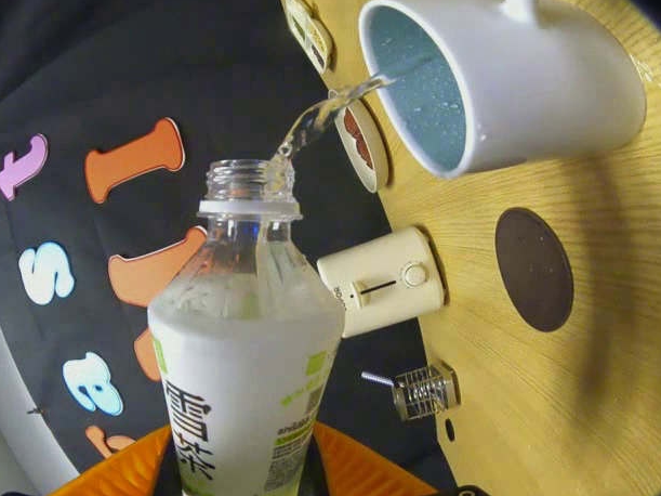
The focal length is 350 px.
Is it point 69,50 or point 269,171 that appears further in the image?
point 69,50

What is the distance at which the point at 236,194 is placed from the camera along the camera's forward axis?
0.091m

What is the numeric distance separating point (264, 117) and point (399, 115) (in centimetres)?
65.3

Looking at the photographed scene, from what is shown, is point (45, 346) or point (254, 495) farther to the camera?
point (45, 346)

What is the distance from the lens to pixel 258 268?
0.291 feet

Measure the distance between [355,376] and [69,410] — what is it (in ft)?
2.994

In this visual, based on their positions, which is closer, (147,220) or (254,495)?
(254,495)

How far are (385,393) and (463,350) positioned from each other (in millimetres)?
373

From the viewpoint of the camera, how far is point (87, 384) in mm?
758

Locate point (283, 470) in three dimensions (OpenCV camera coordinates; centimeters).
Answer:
(-1.0, 8.3, 9.4)

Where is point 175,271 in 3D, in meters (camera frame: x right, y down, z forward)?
(-0.330, 0.055, 0.708)

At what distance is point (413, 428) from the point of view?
2.343 ft

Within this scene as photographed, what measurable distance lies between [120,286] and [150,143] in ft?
1.317

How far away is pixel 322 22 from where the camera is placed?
44.0 centimetres

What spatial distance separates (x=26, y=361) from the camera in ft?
2.634

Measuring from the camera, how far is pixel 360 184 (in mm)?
692

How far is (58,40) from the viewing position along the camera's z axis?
731 millimetres

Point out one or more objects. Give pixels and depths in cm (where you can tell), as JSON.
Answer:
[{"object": "dark round coaster", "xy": [533, 269], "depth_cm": 20.6}, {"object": "white cup", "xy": [514, 90]}, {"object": "knob", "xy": [414, 275], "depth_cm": 39.5}, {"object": "wooden table", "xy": [633, 382]}, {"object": "clear bottle", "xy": [241, 361]}]
